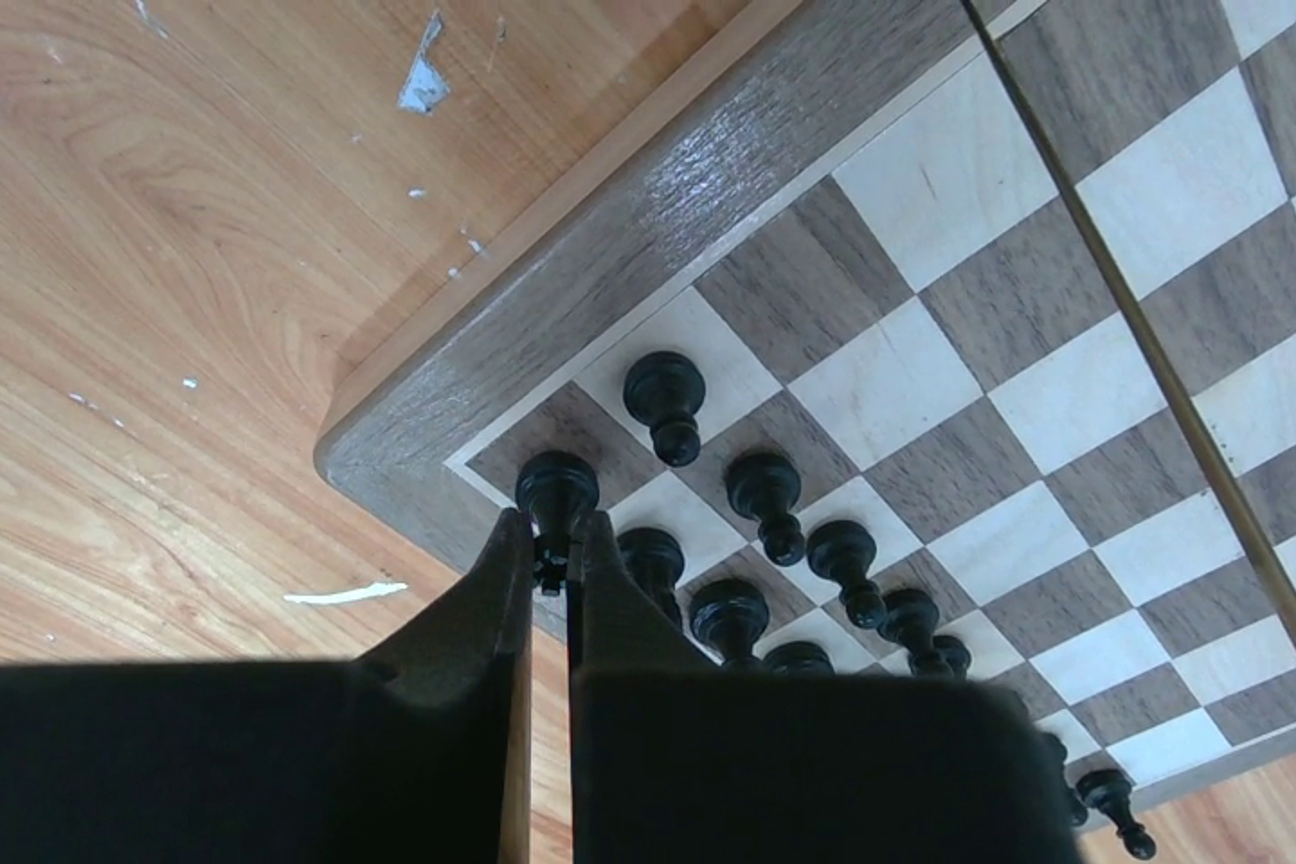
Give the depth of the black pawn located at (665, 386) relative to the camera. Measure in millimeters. 146 millimeters.
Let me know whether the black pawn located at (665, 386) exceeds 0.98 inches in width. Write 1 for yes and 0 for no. 0
